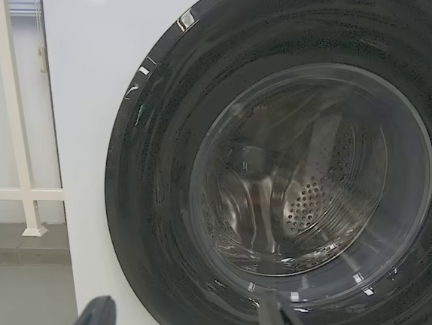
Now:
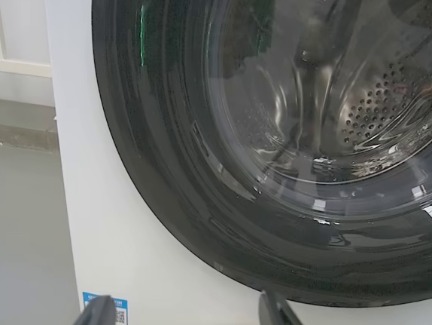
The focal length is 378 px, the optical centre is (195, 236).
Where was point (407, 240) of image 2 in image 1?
[361, 311]
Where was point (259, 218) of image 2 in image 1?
[244, 312]
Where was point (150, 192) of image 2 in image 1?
[155, 306]
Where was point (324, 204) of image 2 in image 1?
[291, 292]
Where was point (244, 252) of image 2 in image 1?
out of view
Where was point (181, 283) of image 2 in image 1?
out of view
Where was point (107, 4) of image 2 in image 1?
[116, 177]
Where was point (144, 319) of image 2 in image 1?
out of view
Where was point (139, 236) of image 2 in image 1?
out of view
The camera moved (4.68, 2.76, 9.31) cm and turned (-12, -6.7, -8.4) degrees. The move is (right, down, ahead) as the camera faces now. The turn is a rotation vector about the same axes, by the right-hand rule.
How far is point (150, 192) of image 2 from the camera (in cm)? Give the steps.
Same point in image 1: (155, 306)
Lens distortion: small
Without the rotation = (155, 306) rotated by (12, 6.7, 8.4) degrees = (196, 223)
Shift in x = 196 - 150 = 46 px
Pixels from centre = 196 - 195 = 1 px
Depth = (focal length × move right - pixels from centre × move ahead) / shift = (378 × 4.68 - 1 × 9.31) / 46 = (1769.04 - 9.31) / 46 = 1759.73 / 46 = 38.3 cm
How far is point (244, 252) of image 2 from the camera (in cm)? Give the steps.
Same point in image 1: out of view, so can't triangulate
Depth by eye ≈ 40.8 cm
